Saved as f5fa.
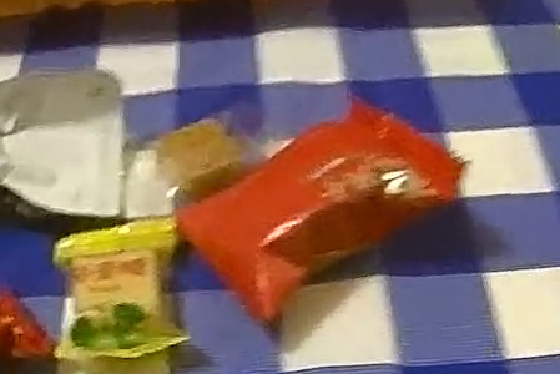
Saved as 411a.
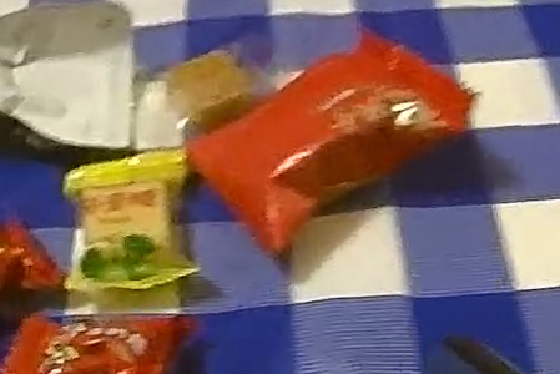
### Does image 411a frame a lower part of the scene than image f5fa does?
yes

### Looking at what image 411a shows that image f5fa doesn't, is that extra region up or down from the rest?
down

